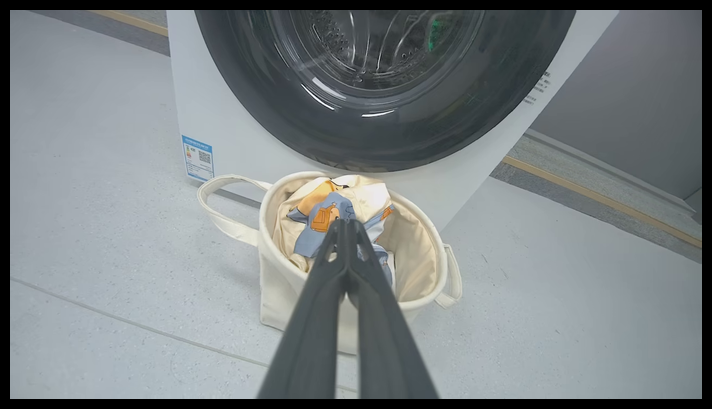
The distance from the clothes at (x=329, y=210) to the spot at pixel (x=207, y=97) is 12.7 inches.
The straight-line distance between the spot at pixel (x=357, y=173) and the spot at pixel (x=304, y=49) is 9.0 inches.
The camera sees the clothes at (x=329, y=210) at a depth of 15.7 inches.
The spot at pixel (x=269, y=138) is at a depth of 20.4 inches.
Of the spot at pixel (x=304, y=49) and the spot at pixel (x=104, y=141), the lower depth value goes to the spot at pixel (x=304, y=49).
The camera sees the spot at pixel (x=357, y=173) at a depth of 20.1 inches.
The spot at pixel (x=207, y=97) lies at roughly 19.0 inches from the camera.
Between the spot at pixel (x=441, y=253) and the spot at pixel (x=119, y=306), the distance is 21.3 inches.
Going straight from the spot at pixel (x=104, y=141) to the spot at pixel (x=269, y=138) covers 20.8 inches.
